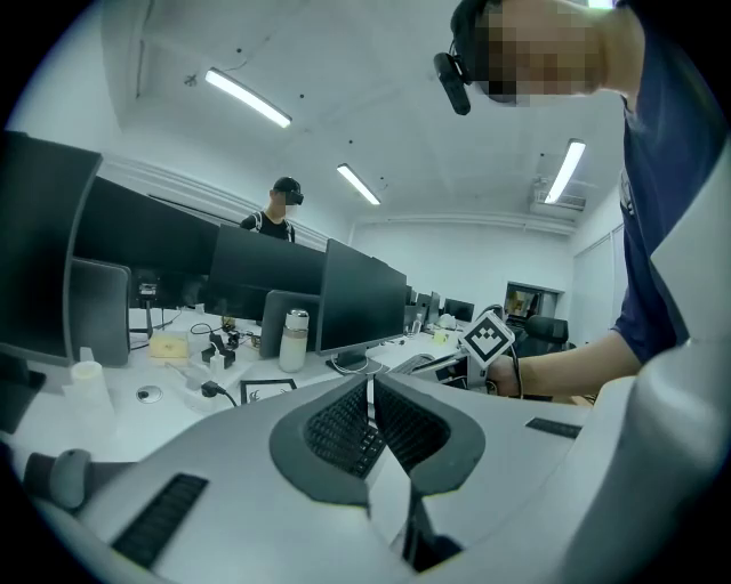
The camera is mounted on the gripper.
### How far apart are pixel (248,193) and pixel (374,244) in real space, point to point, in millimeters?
around 2982 mm

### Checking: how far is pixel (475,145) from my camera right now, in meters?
around 1.918 m

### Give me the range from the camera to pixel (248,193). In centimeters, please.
around 230.8 cm

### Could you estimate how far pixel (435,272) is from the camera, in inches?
around 137.4 in

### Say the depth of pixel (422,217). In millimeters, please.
around 3584 mm

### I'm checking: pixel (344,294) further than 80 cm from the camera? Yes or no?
no

